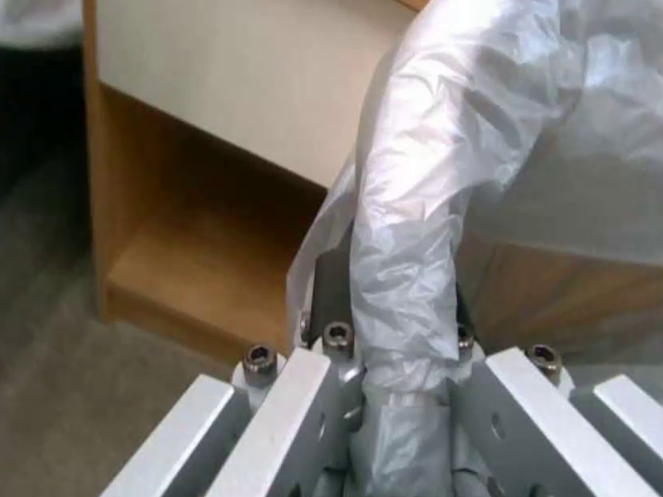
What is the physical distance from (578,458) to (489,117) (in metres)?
0.074

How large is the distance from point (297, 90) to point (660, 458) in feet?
1.042

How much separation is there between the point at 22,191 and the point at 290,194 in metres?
0.411

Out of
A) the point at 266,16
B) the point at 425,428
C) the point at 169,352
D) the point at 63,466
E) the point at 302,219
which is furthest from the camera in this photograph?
the point at 302,219

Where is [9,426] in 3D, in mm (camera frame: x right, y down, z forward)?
(-351, 145, 435)

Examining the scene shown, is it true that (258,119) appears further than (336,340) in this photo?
Yes

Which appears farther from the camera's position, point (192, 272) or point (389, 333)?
point (192, 272)

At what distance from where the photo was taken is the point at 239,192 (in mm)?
670

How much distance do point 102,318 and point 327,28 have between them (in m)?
0.422

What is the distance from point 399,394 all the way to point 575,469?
1.57 inches

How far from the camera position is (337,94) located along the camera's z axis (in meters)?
0.340

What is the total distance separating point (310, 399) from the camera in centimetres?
8.2

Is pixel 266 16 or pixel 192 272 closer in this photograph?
pixel 266 16

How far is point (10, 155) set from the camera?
0.585 metres

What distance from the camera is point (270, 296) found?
56.3cm

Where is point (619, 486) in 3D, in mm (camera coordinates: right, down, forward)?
(45, 28, 61)

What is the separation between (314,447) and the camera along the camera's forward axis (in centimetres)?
8.4

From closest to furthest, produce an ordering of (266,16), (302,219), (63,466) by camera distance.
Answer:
1. (266,16)
2. (63,466)
3. (302,219)

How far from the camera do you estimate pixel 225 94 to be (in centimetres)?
35.5

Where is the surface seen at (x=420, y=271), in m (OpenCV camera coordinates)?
(0.023, 0.004, 0.101)

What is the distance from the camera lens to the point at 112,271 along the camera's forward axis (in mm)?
506

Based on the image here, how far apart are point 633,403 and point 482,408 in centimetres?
2.9

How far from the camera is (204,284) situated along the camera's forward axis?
54.1cm
